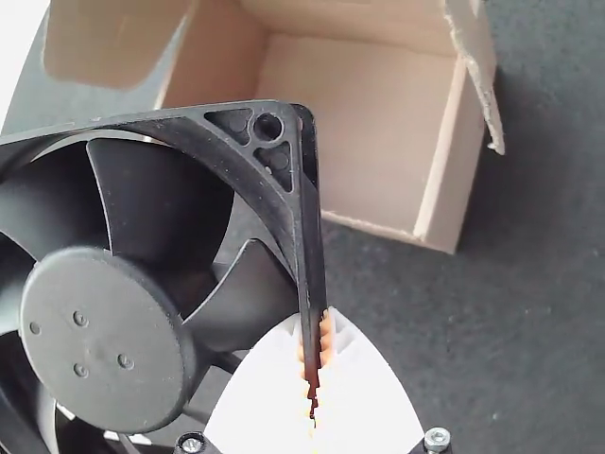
Check if point x=354, y=137 is closer to camera than point x=544, y=285. -> nope
Work out how far point x=383, y=180 is from the camera's viewpoint. (in mm) -> 322 millimeters
Along the viewing direction, how far away is point x=99, y=109 in mm? -> 448 millimeters
Can you tell me which is farther away, point x=404, y=355 or point x=573, y=323? -> point x=404, y=355
How far back from the lens is point x=532, y=37 in mm? -> 289 millimeters
